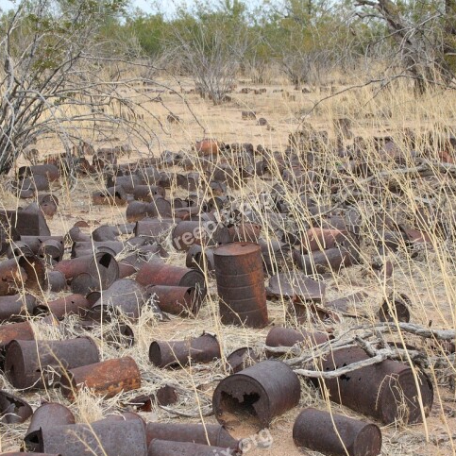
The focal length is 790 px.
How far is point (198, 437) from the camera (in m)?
3.156
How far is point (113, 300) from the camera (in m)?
4.703
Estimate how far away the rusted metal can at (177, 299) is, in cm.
488.7
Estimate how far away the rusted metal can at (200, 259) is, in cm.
562.9
